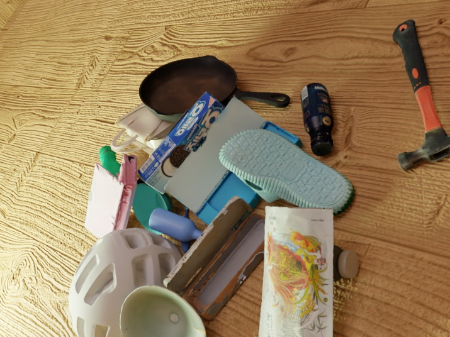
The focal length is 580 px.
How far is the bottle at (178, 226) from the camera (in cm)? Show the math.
Opposite edges: (150, 215), (200, 236)
Physical size ~ 11.1 cm
Size in pixels = sqrt((200 - 150)**2 + (236 - 215)**2) = 54 px
Distance = focal length * physical size / size in pixels = 580 * 11.1 / 54 = 119.2 cm
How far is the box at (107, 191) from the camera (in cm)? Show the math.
Opposite edges: (124, 154), (109, 232)
Physical size ~ 17.7 cm
Size in pixels = sqrt((124 - 109)**2 + (232 - 154)**2) = 79 px
Distance = focal length * physical size / size in pixels = 580 * 17.7 / 79 = 129.9 cm
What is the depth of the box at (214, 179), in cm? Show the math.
Opposite edges: (273, 123), (199, 219)
Physical size ~ 24.3 cm
Size in pixels = sqrt((273 - 199)**2 + (219 - 123)**2) = 121 px
Distance = focal length * physical size / size in pixels = 580 * 24.3 / 121 = 116.5 cm
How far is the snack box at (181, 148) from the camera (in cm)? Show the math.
Opposite edges: (216, 98), (148, 185)
Physical size ~ 22.8 cm
Size in pixels = sqrt((216 - 148)**2 + (185 - 98)**2) = 110 px
Distance = focal length * physical size / size in pixels = 580 * 22.8 / 110 = 120.2 cm
